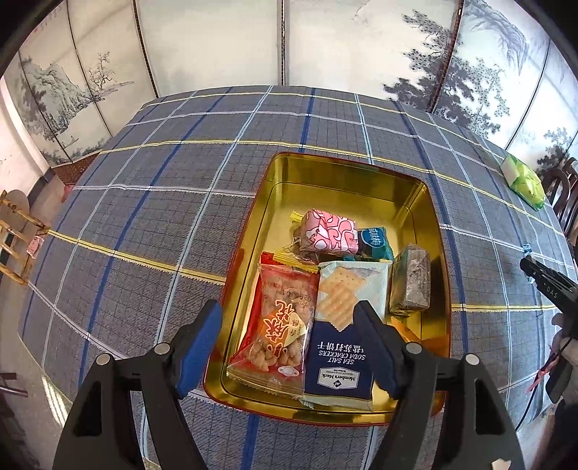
Where along the depth axis is the point at column 254, row 357, counting from the camera?
Options: 139 mm | 260 mm
-> 139 mm
Camera distance of the point at column 225, row 263?
Options: 100 mm | 212 mm
-> 212 mm
Is it the point at column 396, row 278 or the point at column 358, row 421 that's farther from the camera?
Options: the point at column 358, row 421 | the point at column 396, row 278
-> the point at column 396, row 278
Find the distance between the point at column 310, row 106 and the camera.
Options: 384 mm | 251 mm
-> 384 mm
Estimate depth: the point at column 396, row 240.
Options: 1023 mm | 228 mm | 484 mm
-> 228 mm
